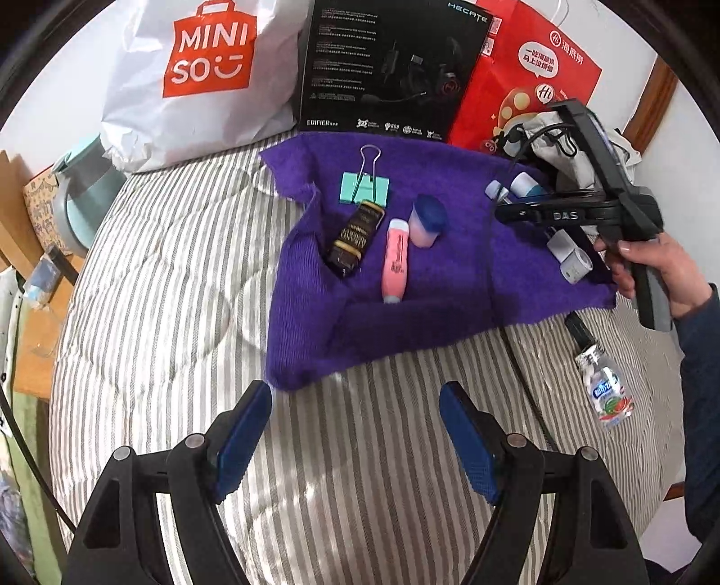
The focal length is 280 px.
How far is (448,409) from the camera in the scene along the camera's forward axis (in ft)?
0.334

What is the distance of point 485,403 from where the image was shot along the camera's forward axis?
0.545 feet

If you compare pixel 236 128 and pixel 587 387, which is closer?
pixel 587 387

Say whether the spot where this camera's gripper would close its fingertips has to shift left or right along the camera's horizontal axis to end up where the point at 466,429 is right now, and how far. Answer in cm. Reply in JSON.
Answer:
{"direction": "right", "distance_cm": 3.8}

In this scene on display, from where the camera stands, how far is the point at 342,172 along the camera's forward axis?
0.809ft

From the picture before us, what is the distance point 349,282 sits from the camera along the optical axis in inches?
7.43

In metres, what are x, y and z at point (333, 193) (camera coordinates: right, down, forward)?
(-0.020, -0.107, 0.232)

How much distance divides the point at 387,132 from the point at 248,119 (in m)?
0.185

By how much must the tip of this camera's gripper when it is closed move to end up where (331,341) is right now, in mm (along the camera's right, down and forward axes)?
(-12, -20, 9)

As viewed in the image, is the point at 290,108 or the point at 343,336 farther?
the point at 290,108

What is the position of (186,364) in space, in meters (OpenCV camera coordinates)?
(-0.107, 0.033, 0.149)

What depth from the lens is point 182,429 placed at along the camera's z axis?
0.425ft

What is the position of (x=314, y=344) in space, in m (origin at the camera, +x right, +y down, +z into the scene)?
(-0.020, 0.016, 0.134)

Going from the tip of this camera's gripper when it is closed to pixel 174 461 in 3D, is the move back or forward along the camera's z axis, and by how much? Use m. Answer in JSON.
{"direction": "back", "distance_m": 0.072}

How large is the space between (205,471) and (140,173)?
35.5 centimetres

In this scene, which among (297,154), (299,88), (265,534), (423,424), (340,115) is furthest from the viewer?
(340,115)

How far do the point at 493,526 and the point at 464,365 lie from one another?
0.142 metres

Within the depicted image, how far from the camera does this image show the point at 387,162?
261 millimetres

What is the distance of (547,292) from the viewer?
0.223 metres

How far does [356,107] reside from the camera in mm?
278

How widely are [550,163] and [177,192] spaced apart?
45.8 cm

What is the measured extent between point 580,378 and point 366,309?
215mm

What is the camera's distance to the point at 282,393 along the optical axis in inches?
5.96

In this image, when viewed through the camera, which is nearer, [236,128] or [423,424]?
[423,424]

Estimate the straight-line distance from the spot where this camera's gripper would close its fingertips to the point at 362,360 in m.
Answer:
0.036

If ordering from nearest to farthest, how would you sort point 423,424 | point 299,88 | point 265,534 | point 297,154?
point 265,534 < point 423,424 < point 297,154 < point 299,88

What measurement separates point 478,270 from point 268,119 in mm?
278
